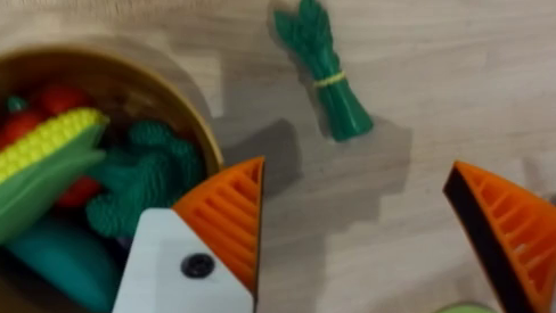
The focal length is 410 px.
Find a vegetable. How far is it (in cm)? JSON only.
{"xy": [323, 69], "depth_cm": 26.0}
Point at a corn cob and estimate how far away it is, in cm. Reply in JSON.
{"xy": [21, 183], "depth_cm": 17.2}
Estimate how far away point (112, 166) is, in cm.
20.2
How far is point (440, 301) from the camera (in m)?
0.33
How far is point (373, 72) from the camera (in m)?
0.29
